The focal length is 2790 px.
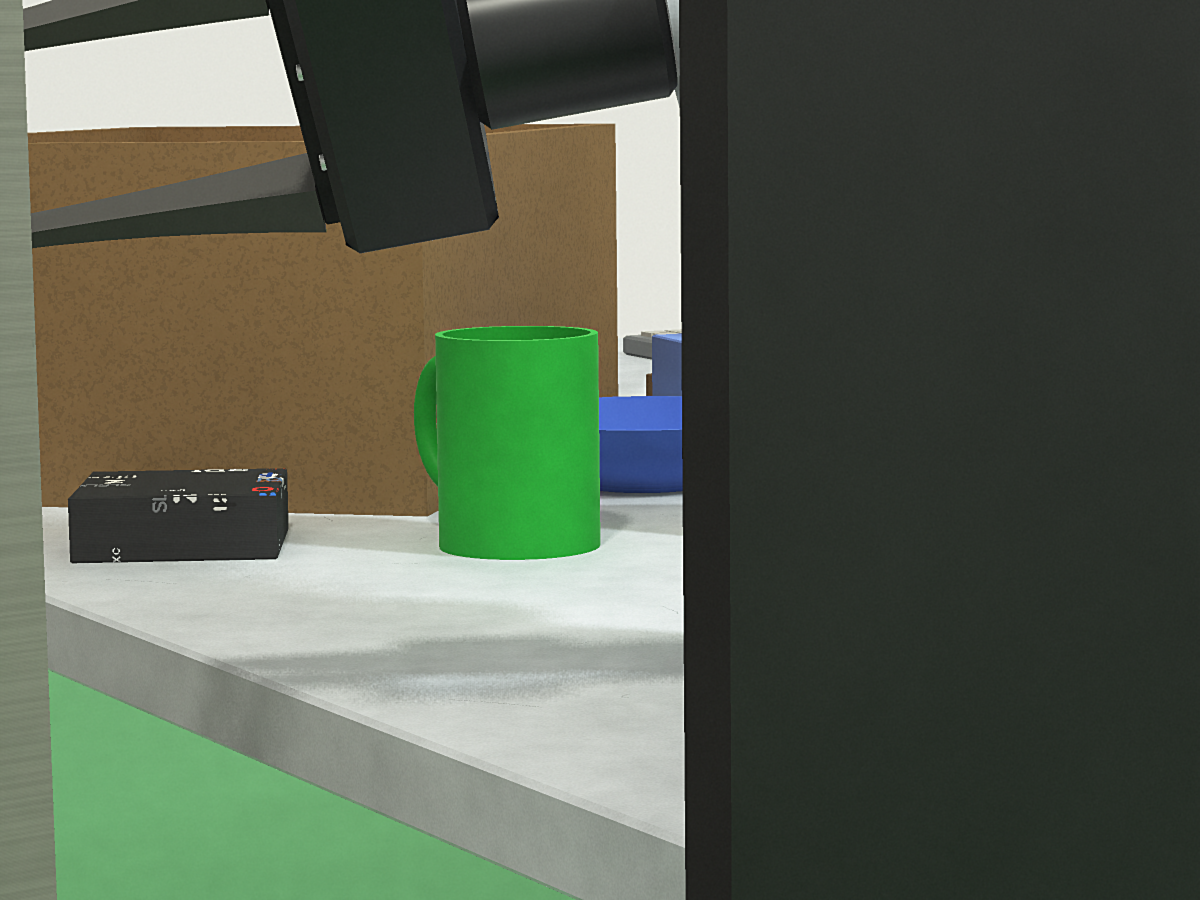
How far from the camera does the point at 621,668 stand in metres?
0.942

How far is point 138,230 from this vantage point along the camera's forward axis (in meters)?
0.867

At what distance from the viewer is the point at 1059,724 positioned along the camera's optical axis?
0.753m

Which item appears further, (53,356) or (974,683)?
(53,356)

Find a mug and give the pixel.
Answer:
[513, 440]

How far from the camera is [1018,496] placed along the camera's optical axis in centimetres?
73.6

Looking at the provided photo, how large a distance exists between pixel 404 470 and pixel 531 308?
204 millimetres

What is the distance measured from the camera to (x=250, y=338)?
127.9 centimetres

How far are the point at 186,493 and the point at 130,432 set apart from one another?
147 millimetres

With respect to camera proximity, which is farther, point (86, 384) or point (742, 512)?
point (86, 384)

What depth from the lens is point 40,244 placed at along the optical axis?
867 mm

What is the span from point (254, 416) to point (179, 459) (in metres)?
0.043

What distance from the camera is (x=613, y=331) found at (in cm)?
164.0

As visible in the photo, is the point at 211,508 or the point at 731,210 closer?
the point at 731,210

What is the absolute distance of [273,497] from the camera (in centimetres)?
115.9

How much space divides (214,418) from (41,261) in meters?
0.110

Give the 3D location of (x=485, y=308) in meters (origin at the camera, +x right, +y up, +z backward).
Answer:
(-0.056, 0.069, -1.362)

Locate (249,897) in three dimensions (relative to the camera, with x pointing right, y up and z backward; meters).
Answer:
(-0.359, -0.458, -2.860)
